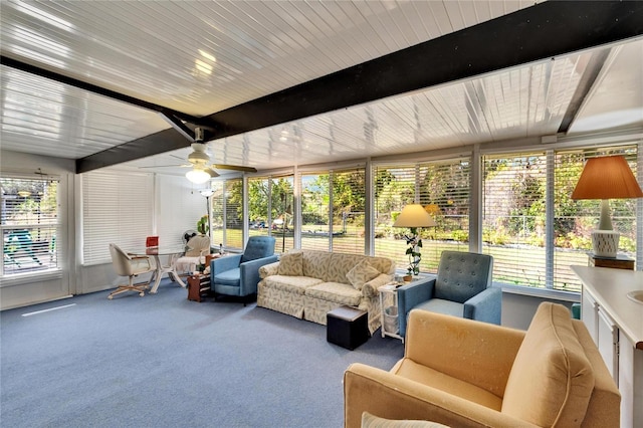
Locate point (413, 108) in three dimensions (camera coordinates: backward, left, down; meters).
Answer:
(-2.19, -0.72, -0.84)

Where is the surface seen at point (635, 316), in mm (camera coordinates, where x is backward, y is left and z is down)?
(-1191, -1347, 442)

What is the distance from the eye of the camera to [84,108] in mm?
2357

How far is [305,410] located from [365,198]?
3041mm

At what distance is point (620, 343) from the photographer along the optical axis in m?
1.29

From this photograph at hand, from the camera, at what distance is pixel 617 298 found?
1.43 m

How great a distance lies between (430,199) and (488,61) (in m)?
2.76

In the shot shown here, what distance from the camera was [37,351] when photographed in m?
2.89

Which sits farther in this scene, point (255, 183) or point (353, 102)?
point (255, 183)

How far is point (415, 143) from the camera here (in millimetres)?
3451

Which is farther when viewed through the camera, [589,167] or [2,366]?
[2,366]

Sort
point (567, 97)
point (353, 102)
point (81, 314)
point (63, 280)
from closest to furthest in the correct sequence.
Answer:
1. point (353, 102)
2. point (567, 97)
3. point (81, 314)
4. point (63, 280)

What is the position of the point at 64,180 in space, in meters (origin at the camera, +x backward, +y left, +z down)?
(-4.72, 4.36, -0.57)

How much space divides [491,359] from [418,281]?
1501mm

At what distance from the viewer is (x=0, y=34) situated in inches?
54.8

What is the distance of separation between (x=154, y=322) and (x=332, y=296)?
2.37 meters

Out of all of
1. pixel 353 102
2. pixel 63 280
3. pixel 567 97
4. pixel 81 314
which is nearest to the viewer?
pixel 353 102

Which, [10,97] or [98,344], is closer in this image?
[10,97]

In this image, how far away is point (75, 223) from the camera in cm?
486

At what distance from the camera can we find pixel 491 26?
1248 millimetres

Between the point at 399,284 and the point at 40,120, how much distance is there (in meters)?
4.07

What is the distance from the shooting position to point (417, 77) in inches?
57.3

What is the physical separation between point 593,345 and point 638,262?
2491 mm
